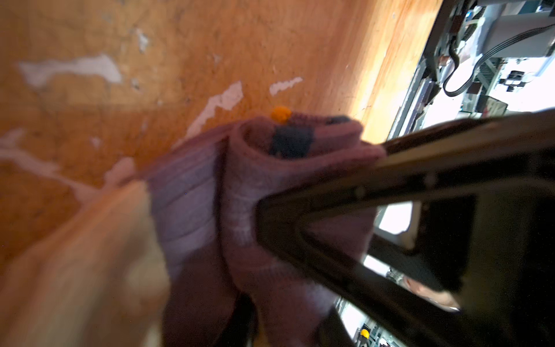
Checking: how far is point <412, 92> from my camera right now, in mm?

210

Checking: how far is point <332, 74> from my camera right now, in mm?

99

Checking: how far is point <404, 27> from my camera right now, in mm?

137

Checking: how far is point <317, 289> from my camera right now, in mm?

66

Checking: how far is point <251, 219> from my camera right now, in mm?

64

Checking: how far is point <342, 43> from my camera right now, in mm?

96

